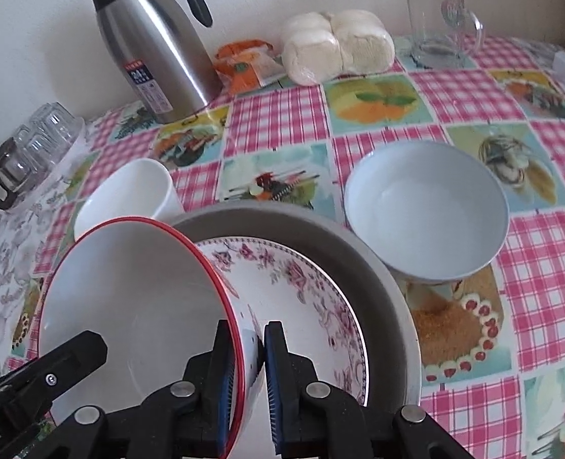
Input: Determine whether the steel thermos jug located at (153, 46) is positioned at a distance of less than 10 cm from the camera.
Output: no
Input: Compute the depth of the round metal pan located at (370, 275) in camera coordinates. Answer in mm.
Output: 160 mm
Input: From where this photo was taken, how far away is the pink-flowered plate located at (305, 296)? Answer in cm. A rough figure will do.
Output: 18 cm
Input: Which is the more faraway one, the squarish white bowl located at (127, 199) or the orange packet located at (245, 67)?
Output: the orange packet
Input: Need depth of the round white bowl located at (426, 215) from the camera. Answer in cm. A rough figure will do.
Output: 21 cm
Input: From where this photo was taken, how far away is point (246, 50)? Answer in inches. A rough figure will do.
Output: 16 in
